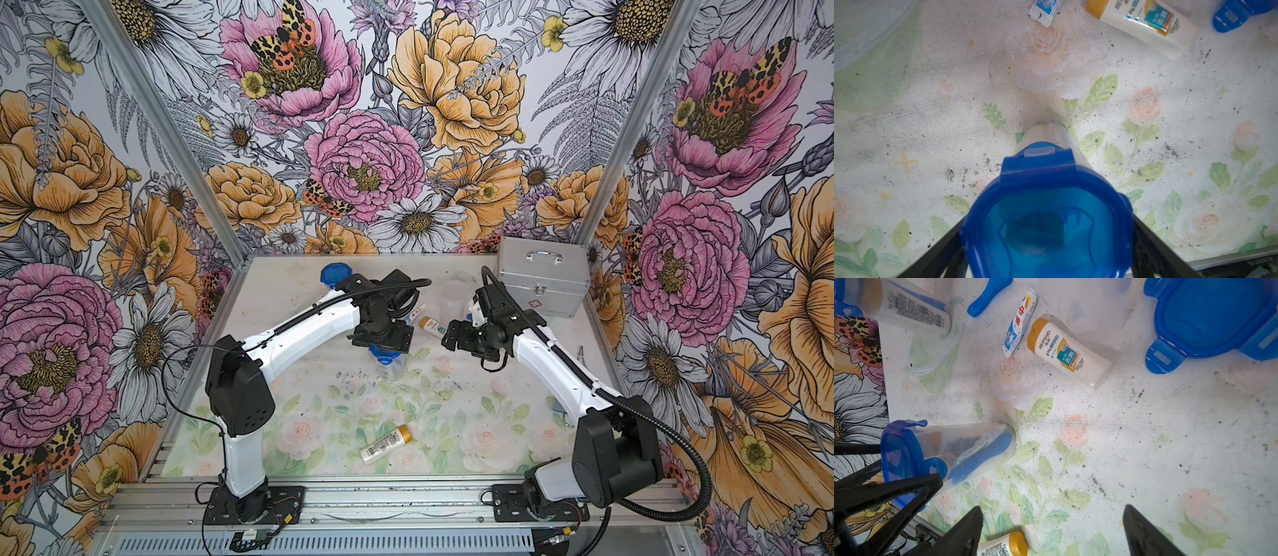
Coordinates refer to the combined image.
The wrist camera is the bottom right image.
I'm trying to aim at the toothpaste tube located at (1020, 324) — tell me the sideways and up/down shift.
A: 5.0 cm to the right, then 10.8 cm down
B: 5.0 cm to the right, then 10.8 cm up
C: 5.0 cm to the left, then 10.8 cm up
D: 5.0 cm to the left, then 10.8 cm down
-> C
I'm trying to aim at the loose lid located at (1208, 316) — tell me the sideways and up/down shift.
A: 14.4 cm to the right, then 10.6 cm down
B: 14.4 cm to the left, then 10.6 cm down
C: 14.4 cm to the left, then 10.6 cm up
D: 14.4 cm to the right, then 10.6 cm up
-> D
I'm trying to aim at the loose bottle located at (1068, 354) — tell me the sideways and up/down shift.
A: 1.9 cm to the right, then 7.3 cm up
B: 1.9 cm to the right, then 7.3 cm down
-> A
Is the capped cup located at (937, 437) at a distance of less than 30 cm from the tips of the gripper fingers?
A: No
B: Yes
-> B
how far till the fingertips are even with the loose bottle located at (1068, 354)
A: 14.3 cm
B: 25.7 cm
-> A
